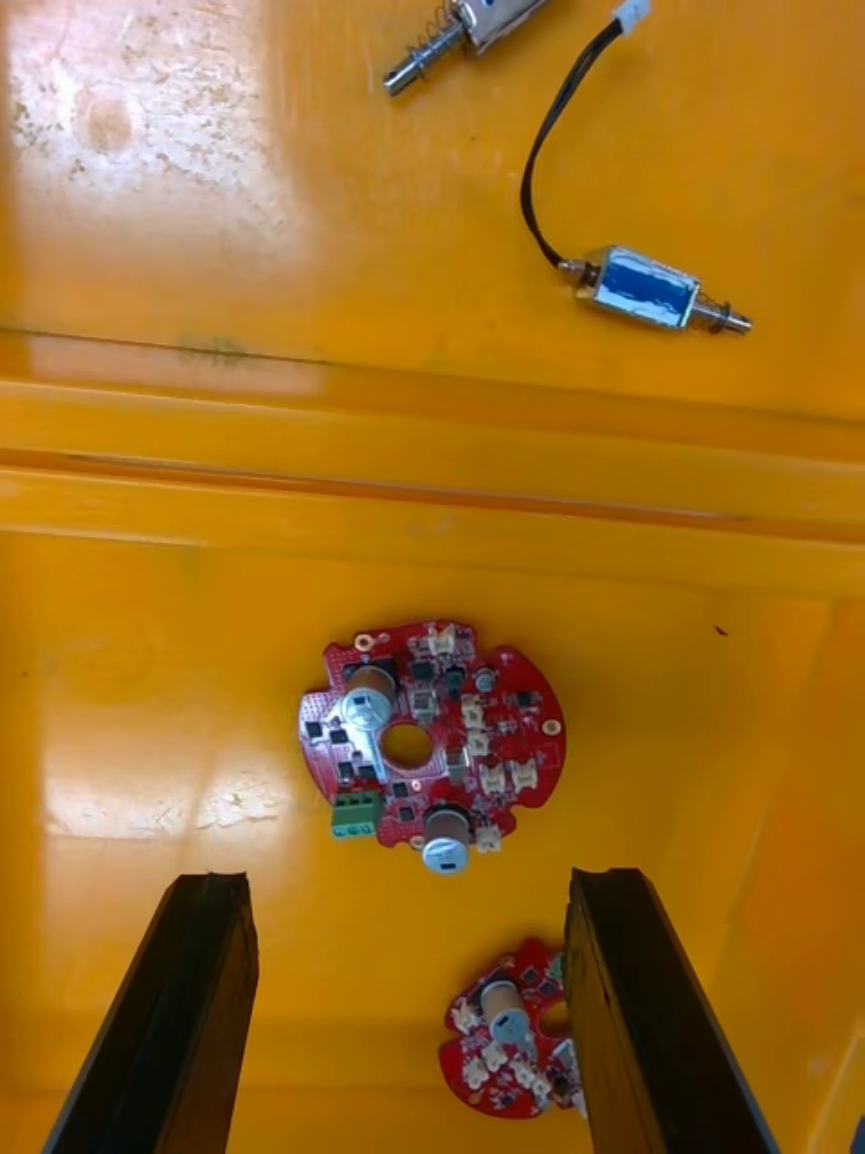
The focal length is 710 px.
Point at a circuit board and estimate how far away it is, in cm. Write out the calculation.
Location: (494, 734)
Edge pixels: (299, 727), (565, 741)
Size in pixels = sqrt((565 - 299)**2 + (741 - 727)**2) = 266 px
Physical size ~ 9.2 cm
Distance = focal length * physical size / size in pixels = 710 * 9.2 / 266 = 24.6 cm
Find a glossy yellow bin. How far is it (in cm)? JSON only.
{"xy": [251, 354], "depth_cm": 20.8}
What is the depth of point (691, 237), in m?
0.206
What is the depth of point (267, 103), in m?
0.187
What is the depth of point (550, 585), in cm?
23.7
